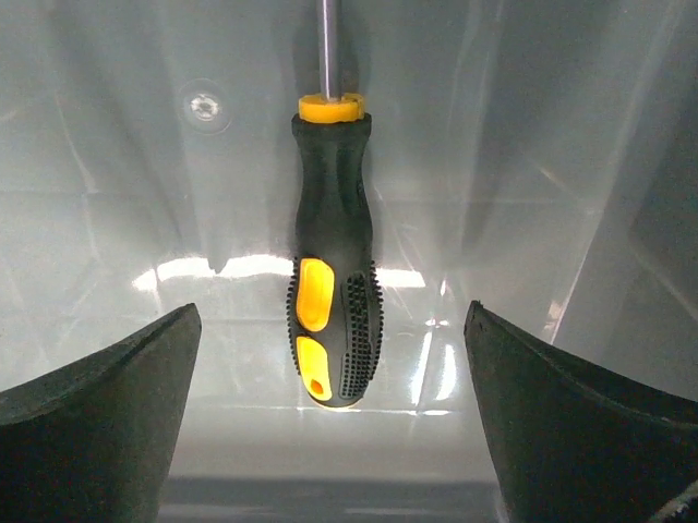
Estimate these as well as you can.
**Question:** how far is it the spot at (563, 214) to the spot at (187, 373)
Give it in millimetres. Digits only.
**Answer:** 126

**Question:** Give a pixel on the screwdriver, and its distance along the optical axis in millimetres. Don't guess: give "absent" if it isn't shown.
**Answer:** (333, 281), 132 mm

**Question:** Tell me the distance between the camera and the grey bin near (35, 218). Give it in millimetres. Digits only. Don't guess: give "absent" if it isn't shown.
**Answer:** 146

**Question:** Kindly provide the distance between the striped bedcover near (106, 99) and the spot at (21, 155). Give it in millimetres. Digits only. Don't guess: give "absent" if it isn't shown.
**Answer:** absent

